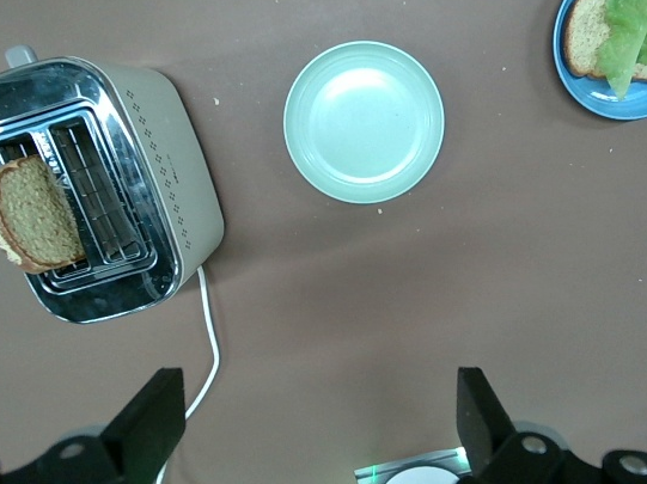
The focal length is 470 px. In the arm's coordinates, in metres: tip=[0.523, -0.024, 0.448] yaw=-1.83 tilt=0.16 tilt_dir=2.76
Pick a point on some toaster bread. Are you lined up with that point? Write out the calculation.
Toaster bread: at (25, 209)
Spot straight below the gripper: (350, 166)
Gap right in the image ~ -0.285 m
Gap up in the image ~ 0.002 m
Image right, in the arm's axes = (cos(yaw), sin(yaw)) = (cos(-1.83), sin(-1.83)) = (-0.256, -0.967)
Image up, in the arm's axes = (-sin(yaw), cos(yaw)) = (0.967, -0.256)
Move = gap right * image right + gap up * image up = -0.285 * (-0.256, -0.967) + 0.002 * (0.967, -0.256) = (0.075, 0.275) m
New position = tip + move = (0.523, -0.024) + (0.075, 0.275) = (0.598, 0.251) m
Length of the move = sqrt(0.075**2 + 0.275**2) = 0.285 m
Lined up (within 0.02 m)? 0.285 >= 0.02, so no
